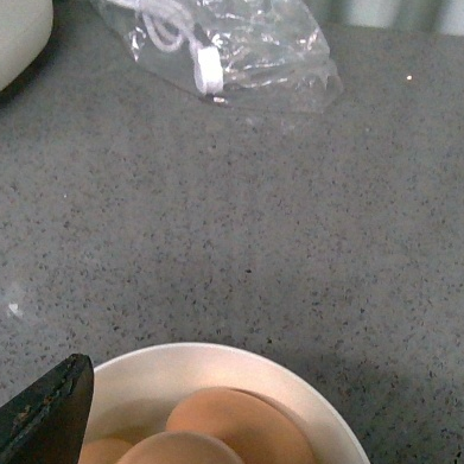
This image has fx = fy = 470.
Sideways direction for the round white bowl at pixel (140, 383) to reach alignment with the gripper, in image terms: right.
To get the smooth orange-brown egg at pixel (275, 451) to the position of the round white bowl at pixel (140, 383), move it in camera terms 0.047m left, 0.017m up and 0.017m forward.
